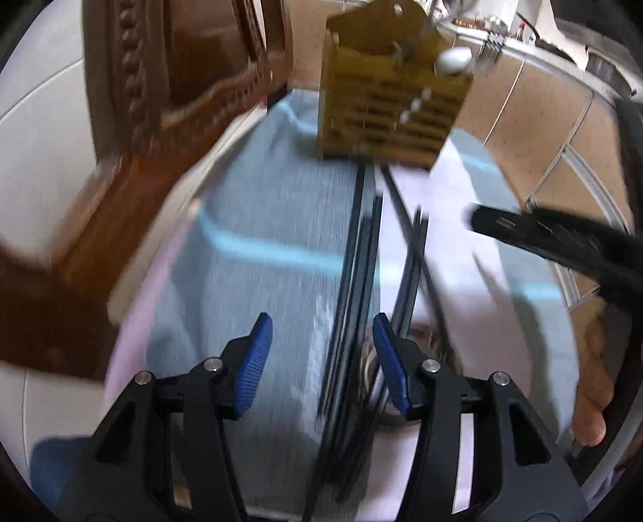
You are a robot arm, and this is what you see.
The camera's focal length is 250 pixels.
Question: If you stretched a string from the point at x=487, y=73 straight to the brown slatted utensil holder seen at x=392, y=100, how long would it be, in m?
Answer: 1.193 metres

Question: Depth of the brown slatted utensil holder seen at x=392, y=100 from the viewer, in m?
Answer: 0.196 metres

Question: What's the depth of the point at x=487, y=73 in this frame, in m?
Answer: 0.752 metres

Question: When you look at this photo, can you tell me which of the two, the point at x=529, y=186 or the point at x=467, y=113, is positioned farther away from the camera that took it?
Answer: the point at x=467, y=113

